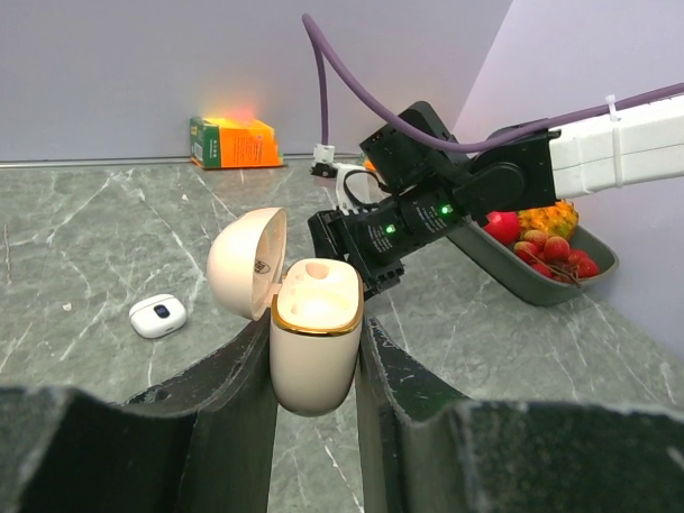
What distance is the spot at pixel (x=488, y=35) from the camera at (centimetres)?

Maybe 91 cm.

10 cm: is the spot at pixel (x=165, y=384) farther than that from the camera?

Nope.

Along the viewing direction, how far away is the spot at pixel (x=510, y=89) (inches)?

Looks like 36 in.

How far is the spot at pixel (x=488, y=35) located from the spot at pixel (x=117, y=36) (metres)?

Estimated: 0.70 m.

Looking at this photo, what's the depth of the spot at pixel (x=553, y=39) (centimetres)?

The depth is 82 cm.

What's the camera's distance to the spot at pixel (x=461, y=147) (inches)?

Around 15 in.

